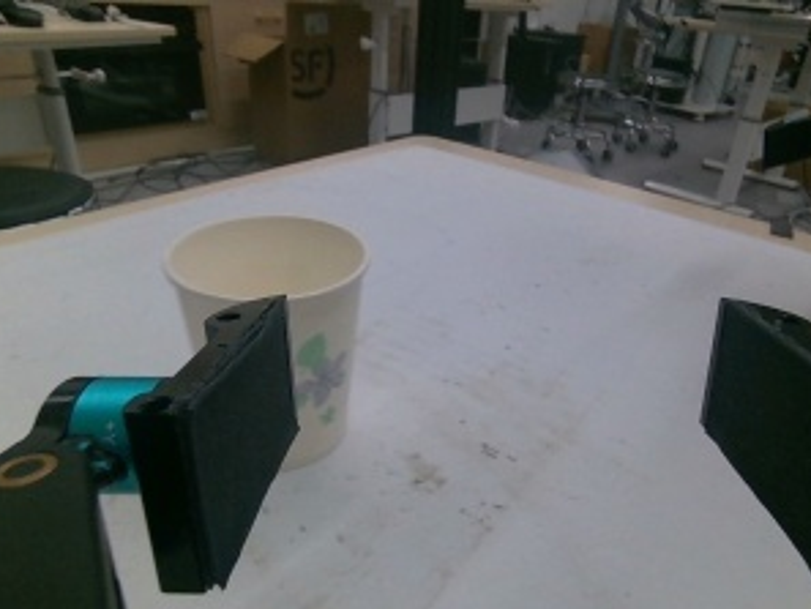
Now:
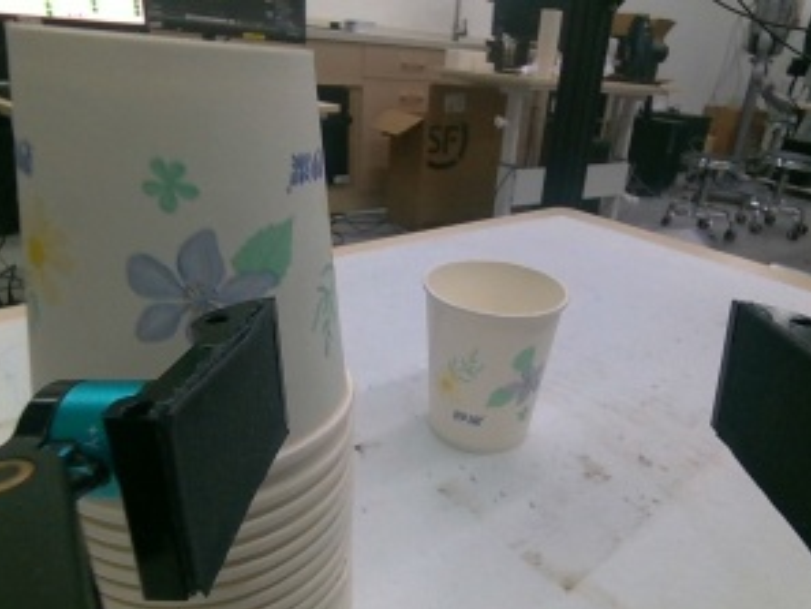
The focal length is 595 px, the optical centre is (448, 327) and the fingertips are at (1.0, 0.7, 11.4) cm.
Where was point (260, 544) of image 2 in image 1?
out of view
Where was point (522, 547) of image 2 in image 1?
[320, 608]
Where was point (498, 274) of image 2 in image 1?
[282, 238]
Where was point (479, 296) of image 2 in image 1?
[248, 273]
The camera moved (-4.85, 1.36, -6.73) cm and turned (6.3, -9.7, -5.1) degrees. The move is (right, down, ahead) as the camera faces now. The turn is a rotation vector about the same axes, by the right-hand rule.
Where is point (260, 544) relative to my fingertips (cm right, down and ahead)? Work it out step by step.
Same point in image 1: out of view, so can't triangulate
Depth by eye ≈ 12.8 cm
Right of the camera = (x − centre x) × depth / focal length = (260 − 448) × 12.8 / 595 = -4.0 cm
Down from the camera = (y − centre y) × depth / focal length = (544 − 327) × 12.8 / 595 = 4.7 cm
From the fingertips = (right, down, depth) − fingertips = (-4.0, 4.7, 12.8) − (1.0, 0.7, 11.4) = (-5.0, 4.0, 1.4) cm
Between the fingers? no
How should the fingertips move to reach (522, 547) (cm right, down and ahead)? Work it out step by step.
Same point in image 1: (320, 608)
Lens distortion: small
Corrected for the turn = (320, 608) rotated by (-6.3, 9.7, 5.1) degrees = (390, 675)
Shift in x = 390 − 522 = -132 px
Pixels from centre = 390 − 448 = -58 px
Depth = (focal length × move right − pixels from centre × move ahead) / shift = (595 × (-4.85) − (-58) × (-6.73)) / (-132) = (-2885.75 − 390.34) / (-132) = -3276.09 / (-132) = 24.8 cm
Right of the camera = (x − centre x) × depth / focal length = (522 − 448) × 24.8 / 595 = 3.1 cm
Down from the camera = (y − centre y) × depth / focal length = (547 − 327) × 24.8 / 595 = 9.2 cm
From the fingertips = (right, down, depth) − fingertips = (3.1, 9.2, 24.8) − (1.0, 0.7, 11.4) = (2.1, 8.5, 13.4) cm
Between the fingers? no
